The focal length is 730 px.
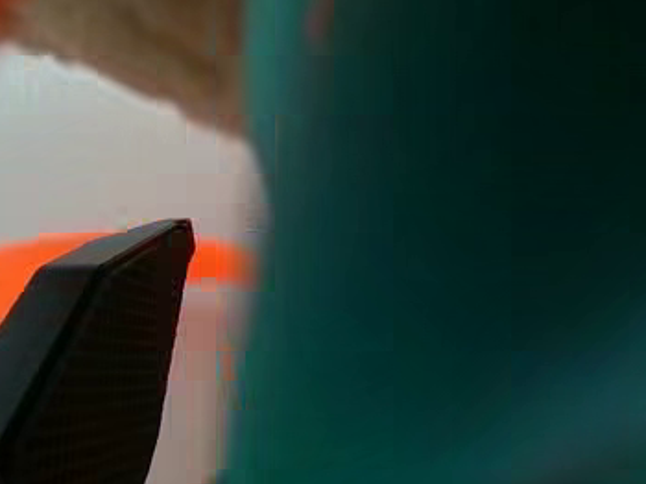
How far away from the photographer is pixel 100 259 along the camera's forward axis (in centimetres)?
7.9

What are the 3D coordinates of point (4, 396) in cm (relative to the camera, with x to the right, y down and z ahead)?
(-2.7, 1.3, 6.4)

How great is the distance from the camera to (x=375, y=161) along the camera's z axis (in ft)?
0.163

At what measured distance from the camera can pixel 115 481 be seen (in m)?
0.076

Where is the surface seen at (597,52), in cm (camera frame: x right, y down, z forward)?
(1.8, -1.2, 4.6)

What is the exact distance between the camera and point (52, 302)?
2.89 inches

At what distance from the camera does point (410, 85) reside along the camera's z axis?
0.157 feet

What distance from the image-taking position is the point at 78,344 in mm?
68

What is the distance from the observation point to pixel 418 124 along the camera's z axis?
48mm

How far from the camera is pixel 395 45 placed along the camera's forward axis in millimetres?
47

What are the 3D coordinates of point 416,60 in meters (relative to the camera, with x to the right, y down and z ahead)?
(0.006, -0.012, 0.047)

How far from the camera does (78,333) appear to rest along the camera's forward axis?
6.9cm
